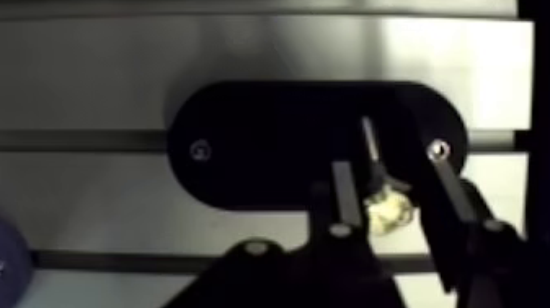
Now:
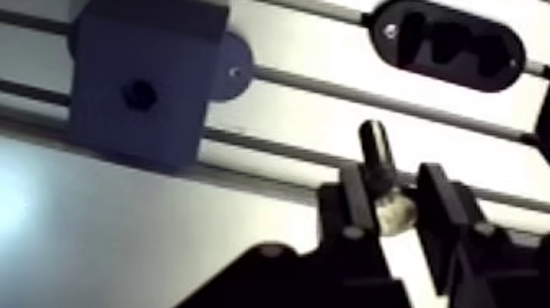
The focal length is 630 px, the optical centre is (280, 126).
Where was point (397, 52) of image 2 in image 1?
[222, 183]
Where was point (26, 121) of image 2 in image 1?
out of view
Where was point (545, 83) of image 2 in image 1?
[521, 160]
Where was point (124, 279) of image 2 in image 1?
out of view
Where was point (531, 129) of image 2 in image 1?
hidden
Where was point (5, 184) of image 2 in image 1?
out of view
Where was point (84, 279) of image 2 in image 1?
out of view
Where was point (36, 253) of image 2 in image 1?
out of view
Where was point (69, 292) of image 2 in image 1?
out of view
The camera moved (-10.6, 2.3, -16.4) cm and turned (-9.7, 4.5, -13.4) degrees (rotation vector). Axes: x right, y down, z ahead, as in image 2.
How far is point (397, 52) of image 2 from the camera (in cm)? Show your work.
In image 1: (222, 183)
Lens distortion: small
With the camera's turn undone = (222, 183) rotated by (9.7, -4.5, 13.4) degrees = (173, 56)
Parallax in x = 173 - 397 = -224 px
Pixels from centre = 173 - 280 = -107 px
Depth = (focal length · move right - pixels from centre · move ahead) / parallax = (630 · (-10.6) - (-107) · (-16.4)) / (-224) = (-6678 - 1754.8) / (-224) = -8432.8 / (-224) = 37.6 cm
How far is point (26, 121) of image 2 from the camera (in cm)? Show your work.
In image 1: out of view, so can't triangulate
Depth ≈ 41.1 cm
